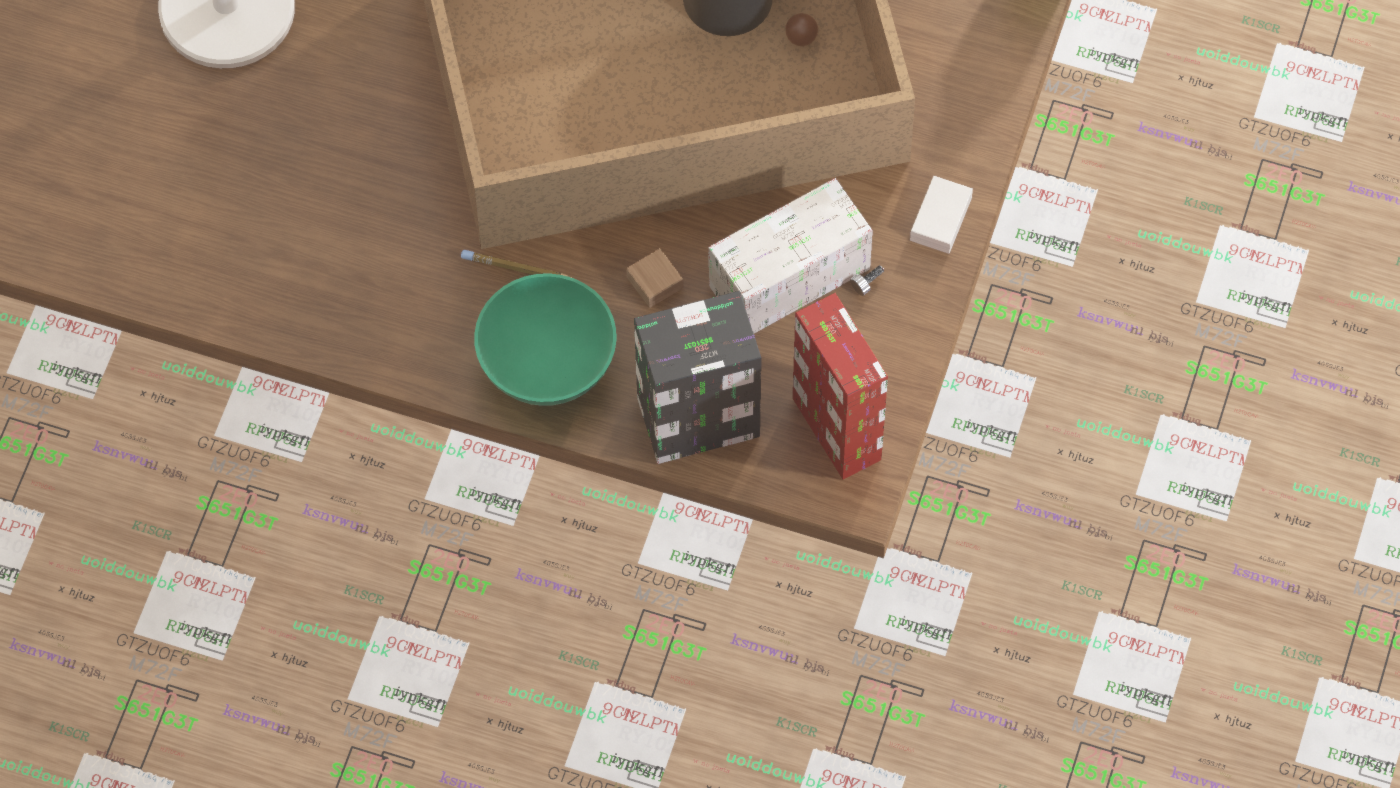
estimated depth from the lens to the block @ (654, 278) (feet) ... 13.4
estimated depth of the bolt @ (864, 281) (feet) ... 13.4
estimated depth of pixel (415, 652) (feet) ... 15.8
